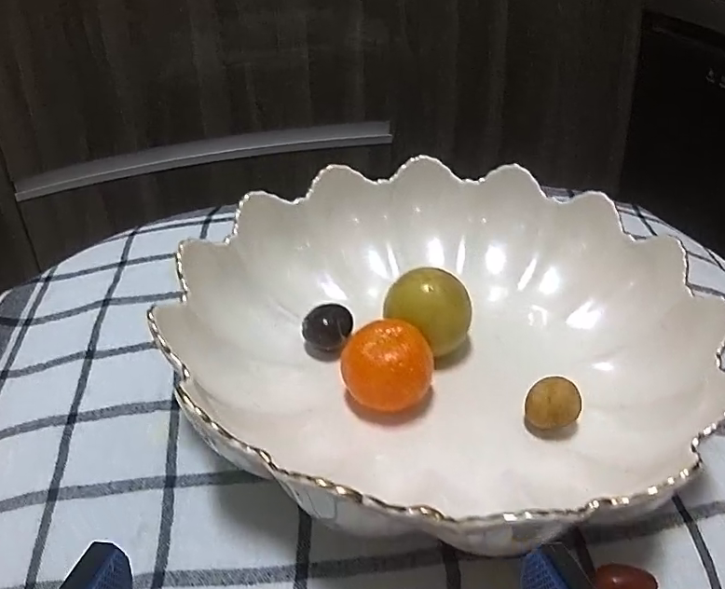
Distance of the surface at (695, 286) from the lens?
37.5 centimetres
For the surface at (398, 526) and the surface at (664, 214), whose distance to the camera is larger?
The surface at (664, 214)
What's the depth to the surface at (712, 557)?
20.2 centimetres
The surface at (99, 352) is it farther from camera than the surface at (139, 215)? (Y/N)
N
In the actual world, the surface at (664, 214) is how far from the surface at (398, 526)?
81.4 centimetres
What's the distance to the surface at (126, 535) from the camera position?
21.7 centimetres
